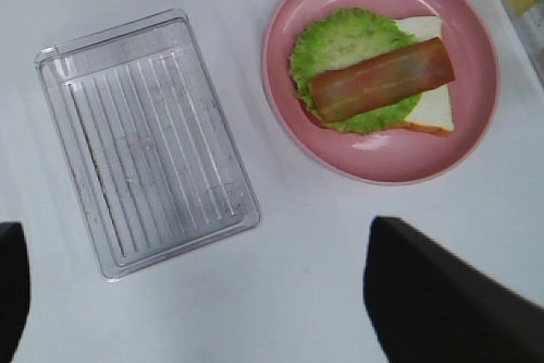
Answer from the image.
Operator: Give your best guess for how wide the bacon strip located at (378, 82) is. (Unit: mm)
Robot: 42 mm.
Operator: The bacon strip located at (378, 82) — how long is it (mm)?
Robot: 124 mm.
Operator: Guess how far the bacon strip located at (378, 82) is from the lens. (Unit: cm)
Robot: 46.5 cm.
